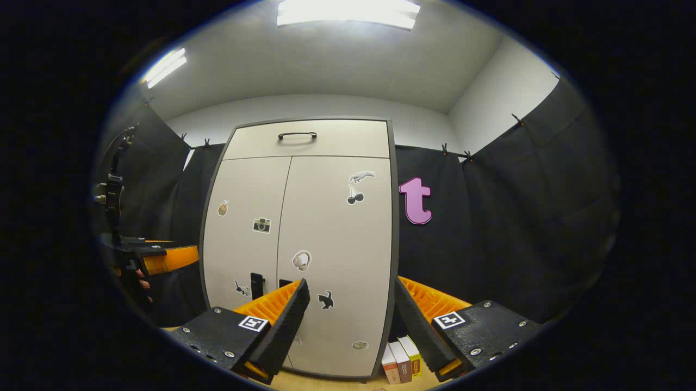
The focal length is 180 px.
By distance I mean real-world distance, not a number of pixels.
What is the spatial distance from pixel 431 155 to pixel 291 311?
3.642 ft

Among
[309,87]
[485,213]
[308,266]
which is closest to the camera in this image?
[308,266]

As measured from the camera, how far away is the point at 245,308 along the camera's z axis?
0.077 m

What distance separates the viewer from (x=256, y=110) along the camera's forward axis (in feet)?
5.440

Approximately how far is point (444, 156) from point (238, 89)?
8.308 ft

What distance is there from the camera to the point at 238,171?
0.427m

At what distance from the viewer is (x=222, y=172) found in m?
0.427

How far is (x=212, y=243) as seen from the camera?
36.0cm

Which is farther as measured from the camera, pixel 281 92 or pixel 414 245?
pixel 281 92

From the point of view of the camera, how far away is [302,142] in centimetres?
45.5

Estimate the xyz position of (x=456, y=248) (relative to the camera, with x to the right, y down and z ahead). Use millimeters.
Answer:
(570, 298, 764)

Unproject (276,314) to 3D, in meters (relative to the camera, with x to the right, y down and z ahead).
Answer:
(-0.050, 0.090, 0.087)

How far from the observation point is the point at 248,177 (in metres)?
0.419

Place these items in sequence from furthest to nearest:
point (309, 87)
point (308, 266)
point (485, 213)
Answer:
point (309, 87), point (485, 213), point (308, 266)

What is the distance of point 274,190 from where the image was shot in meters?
0.406

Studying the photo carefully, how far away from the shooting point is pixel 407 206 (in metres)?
0.849

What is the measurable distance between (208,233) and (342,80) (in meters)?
2.099

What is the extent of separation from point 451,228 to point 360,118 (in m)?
0.763

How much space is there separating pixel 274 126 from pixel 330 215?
1.258 ft

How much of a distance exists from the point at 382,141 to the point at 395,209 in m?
0.222

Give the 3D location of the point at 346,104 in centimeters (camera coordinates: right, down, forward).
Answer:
(-3.2, -128.6, 178.3)

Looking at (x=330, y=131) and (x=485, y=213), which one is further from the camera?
(x=485, y=213)

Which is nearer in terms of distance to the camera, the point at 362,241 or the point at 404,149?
the point at 362,241
